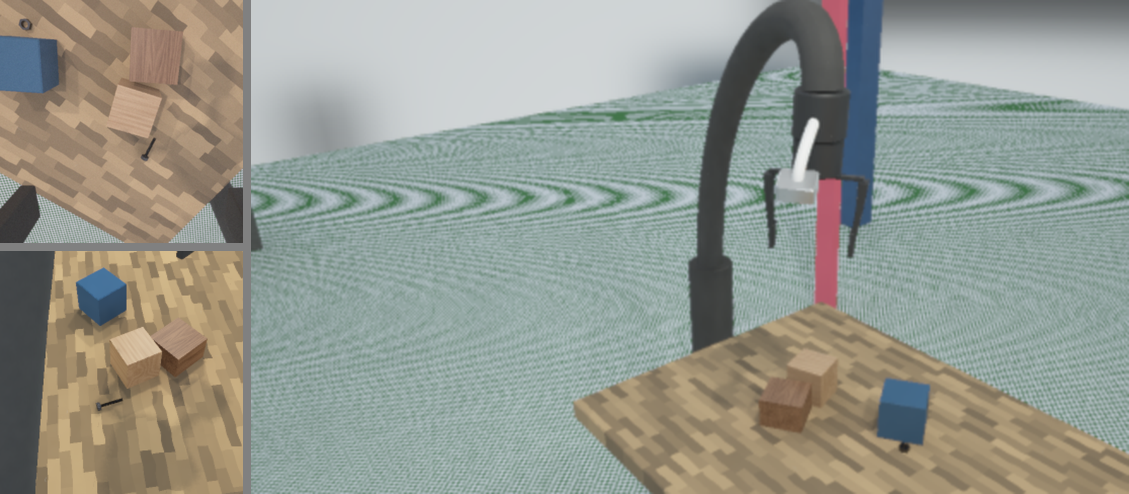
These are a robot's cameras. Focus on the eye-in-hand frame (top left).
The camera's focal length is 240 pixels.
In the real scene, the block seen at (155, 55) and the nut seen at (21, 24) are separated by 17.6 cm, point to point.
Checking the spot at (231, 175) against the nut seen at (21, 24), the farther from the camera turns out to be the spot at (231, 175).
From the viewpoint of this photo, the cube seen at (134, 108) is 29.5 cm away.
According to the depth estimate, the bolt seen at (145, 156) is 36.8 cm from the camera.
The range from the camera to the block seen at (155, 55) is 28.5 cm.
